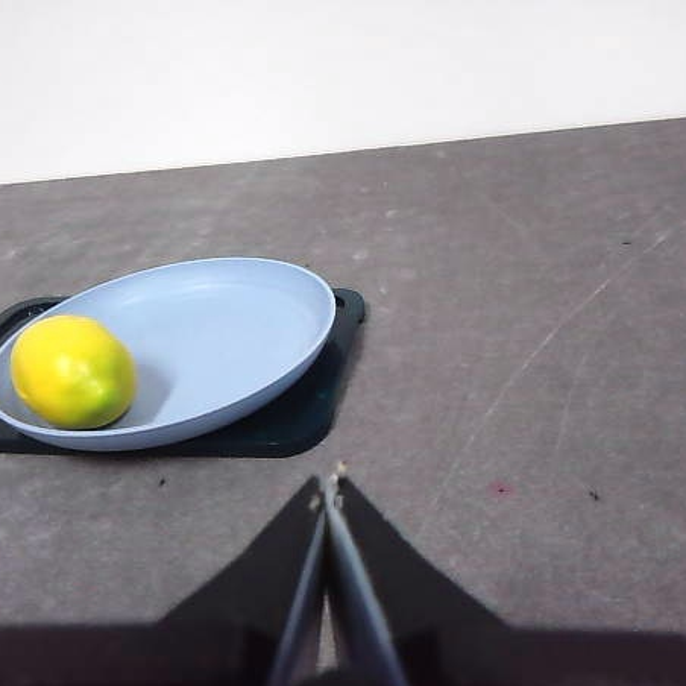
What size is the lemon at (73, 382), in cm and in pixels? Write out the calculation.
Actual size ~ 5.8 cm
Endpoints: (73, 316), (73, 428)
Size in the image = 428 - 316 = 112 px
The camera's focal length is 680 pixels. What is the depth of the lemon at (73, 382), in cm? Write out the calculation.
Distance from the camera = focal length * actual size / size in the image = 680 * 5.8 / 112 = 35.2 cm
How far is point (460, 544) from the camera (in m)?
0.28
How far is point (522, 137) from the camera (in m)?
0.71
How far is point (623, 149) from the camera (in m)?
0.64
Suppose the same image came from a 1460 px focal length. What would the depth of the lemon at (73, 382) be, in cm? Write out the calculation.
Distance from the camera = focal length * actual size / size in the image = 1460 * 5.8 / 112 = 75.6 cm
